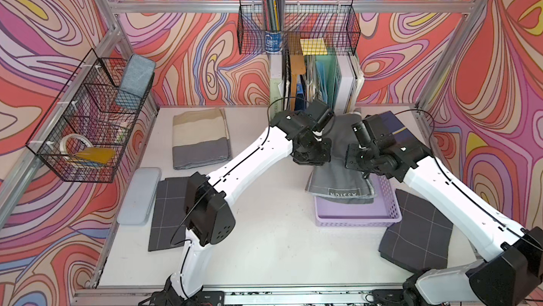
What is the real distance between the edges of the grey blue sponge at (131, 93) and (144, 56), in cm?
11.5
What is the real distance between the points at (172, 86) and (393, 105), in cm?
97.2
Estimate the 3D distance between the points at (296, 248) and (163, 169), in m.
0.549
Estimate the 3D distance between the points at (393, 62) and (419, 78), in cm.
15.2
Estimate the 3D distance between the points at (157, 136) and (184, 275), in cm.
66.9
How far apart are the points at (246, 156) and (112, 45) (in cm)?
66.8
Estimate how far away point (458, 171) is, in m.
1.030
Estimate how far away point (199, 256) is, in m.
0.568
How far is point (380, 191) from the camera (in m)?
0.962
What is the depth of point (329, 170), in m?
0.815
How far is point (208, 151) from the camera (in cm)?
106.1
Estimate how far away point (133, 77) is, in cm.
82.3
